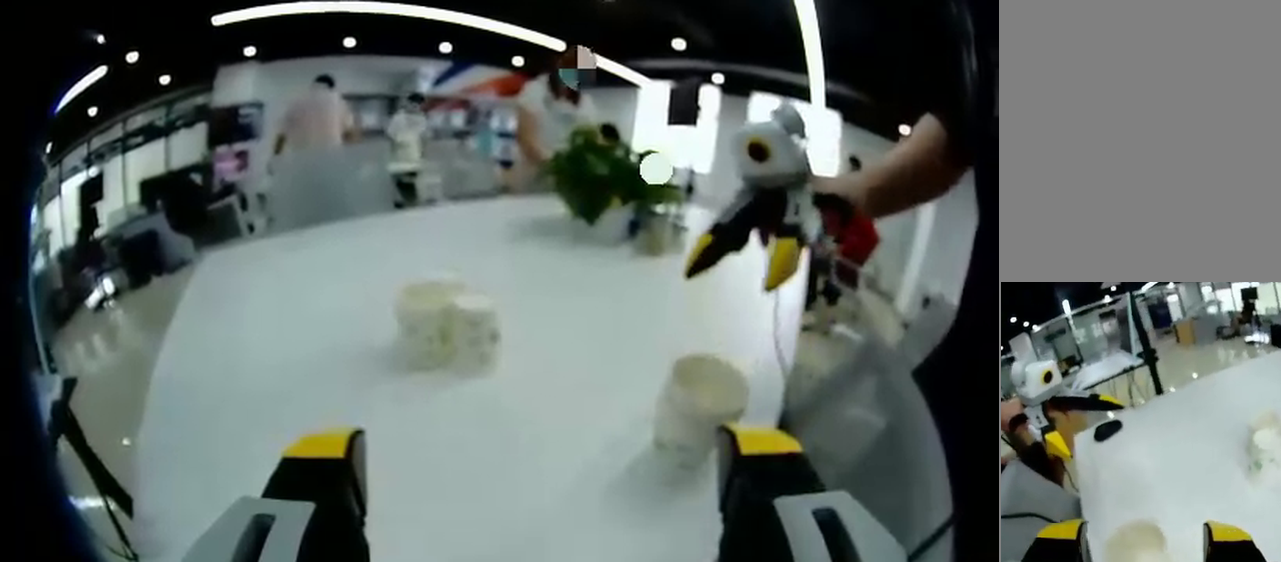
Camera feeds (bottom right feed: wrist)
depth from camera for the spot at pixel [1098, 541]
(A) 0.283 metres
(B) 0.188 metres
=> (A)
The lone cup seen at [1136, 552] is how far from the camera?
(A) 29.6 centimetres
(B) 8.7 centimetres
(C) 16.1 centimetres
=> (C)
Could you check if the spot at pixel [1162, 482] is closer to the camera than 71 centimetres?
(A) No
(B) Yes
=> (B)
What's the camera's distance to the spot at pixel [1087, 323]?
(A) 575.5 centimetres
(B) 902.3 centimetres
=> (A)
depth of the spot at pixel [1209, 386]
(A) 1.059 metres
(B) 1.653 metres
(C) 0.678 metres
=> (C)
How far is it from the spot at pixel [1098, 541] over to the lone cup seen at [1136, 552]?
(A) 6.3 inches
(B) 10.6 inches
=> (A)
